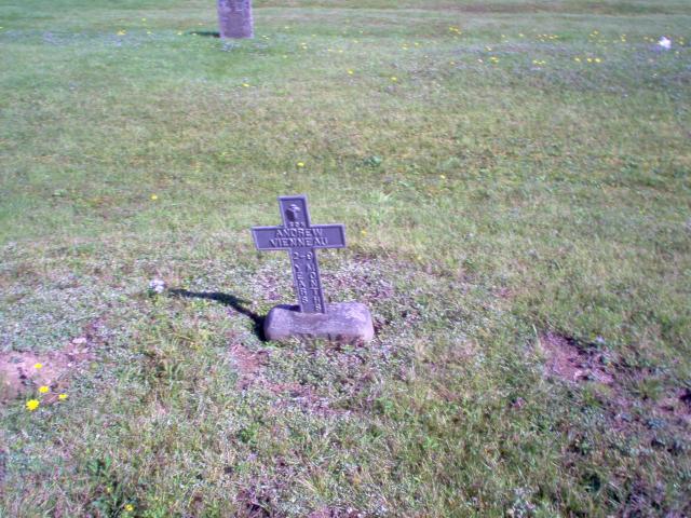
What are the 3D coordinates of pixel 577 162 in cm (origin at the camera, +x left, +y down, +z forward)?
(-265, -111, 766)

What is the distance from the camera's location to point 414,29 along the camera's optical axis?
1370 cm

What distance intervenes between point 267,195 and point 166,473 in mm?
4108

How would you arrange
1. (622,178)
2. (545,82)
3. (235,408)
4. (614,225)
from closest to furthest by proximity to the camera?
(235,408) → (614,225) → (622,178) → (545,82)

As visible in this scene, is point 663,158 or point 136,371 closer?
point 136,371

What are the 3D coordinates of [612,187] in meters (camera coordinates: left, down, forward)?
(-2.82, -0.76, 7.06)

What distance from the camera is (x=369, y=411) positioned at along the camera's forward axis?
139 inches

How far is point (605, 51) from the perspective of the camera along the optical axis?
11.8m

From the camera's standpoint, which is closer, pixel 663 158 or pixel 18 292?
pixel 18 292

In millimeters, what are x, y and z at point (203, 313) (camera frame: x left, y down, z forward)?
(924, 355, 4355)

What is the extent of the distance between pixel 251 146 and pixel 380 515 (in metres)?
5.80

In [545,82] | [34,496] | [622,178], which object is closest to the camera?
[34,496]

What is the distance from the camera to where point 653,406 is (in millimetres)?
3555

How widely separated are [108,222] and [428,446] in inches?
164

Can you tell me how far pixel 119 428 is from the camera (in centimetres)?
339

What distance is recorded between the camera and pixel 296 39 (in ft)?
41.4

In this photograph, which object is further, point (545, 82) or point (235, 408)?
point (545, 82)

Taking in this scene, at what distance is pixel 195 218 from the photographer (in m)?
6.26

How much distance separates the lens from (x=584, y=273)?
4980 millimetres

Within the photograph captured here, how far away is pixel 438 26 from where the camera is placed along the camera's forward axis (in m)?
13.9

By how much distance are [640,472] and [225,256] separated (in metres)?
3.33

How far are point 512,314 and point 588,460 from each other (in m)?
1.38

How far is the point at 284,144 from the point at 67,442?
534cm
